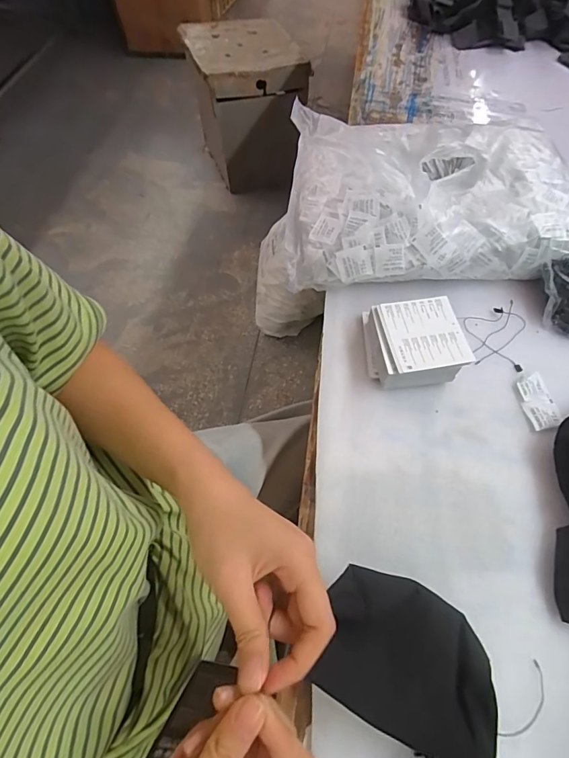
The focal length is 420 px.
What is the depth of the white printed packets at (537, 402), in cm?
52.1
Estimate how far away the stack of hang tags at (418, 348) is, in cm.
52.6
